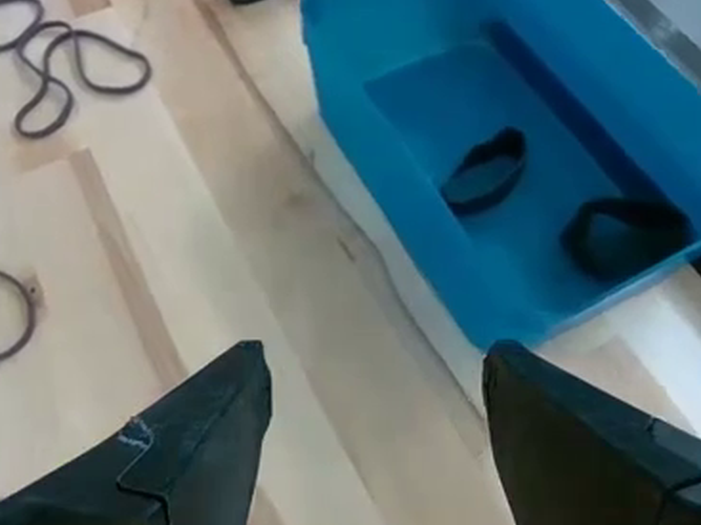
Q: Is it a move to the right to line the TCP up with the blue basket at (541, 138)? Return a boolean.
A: true
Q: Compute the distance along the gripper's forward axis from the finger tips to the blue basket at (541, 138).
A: 225 millimetres
